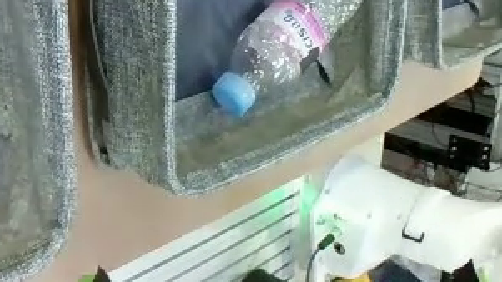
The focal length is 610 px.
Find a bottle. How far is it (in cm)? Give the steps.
Position in the image: (287, 35)
Edges: (264, 10), (314, 59)
Apparent span = √((314 - 264)² + (59 - 10)²) = 70 px
True span ≈ 5.4 cm
Distance = focal length · true span / apparent span = 610 · 5.4 / 70 = 47.1 cm
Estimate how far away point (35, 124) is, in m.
0.284
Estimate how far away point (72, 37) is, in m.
0.357
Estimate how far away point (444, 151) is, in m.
1.992
